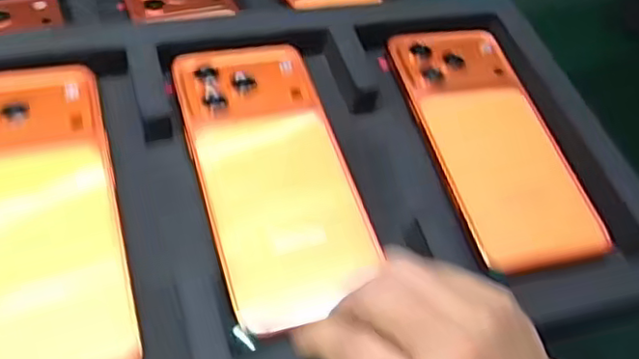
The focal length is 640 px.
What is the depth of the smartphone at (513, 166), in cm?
36.7
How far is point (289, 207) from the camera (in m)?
0.32
